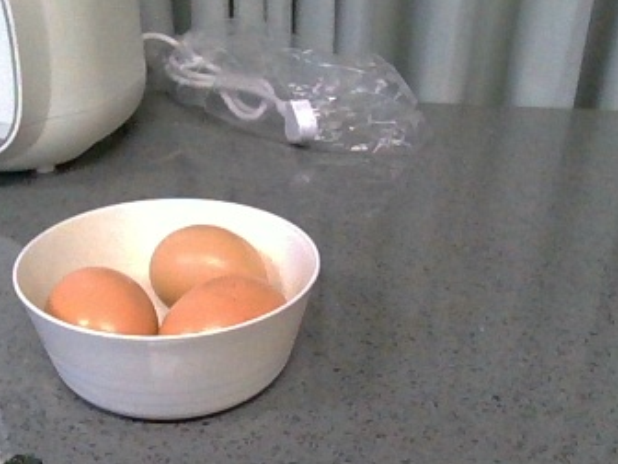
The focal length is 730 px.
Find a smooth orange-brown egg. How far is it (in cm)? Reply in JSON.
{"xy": [98, 297], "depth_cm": 27.0}
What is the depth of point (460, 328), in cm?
33.8
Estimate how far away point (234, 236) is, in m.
0.317
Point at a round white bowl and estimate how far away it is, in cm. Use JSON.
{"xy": [195, 374], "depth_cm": 25.4}
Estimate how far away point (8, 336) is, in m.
0.324
